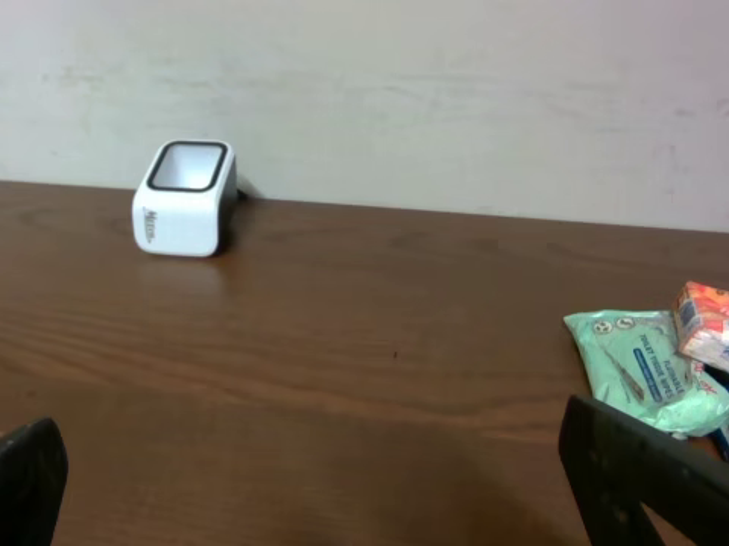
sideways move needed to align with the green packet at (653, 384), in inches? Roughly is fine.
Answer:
Right: 9 inches
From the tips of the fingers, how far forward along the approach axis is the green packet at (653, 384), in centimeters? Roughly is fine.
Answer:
~18 centimeters
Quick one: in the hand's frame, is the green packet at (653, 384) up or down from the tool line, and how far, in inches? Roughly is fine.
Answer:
Down: 5 inches
